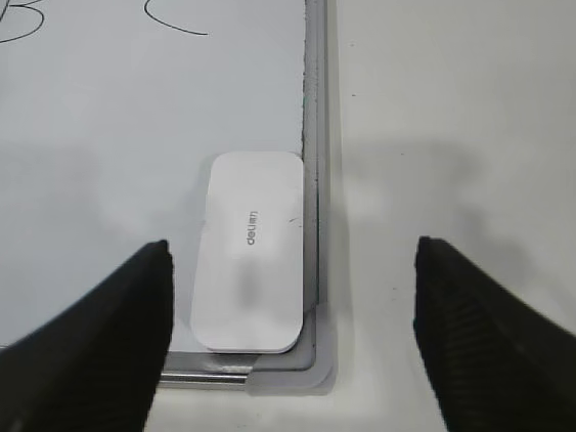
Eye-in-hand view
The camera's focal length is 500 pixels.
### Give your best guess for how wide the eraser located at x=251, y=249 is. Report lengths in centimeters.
Roughly 6.1 centimeters.

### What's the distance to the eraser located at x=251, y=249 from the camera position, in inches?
The camera is 11.6 inches from the eraser located at x=251, y=249.

